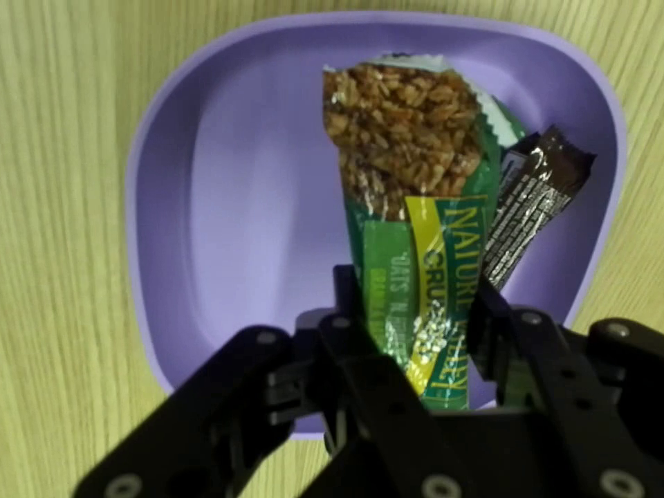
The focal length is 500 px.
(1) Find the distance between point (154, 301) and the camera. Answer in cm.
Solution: 19.5
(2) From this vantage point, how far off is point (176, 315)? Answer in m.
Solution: 0.212
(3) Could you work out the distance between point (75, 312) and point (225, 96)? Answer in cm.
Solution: 11.8
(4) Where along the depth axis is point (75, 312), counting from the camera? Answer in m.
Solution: 0.220
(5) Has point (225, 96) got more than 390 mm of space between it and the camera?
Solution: no
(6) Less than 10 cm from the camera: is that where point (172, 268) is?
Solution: no
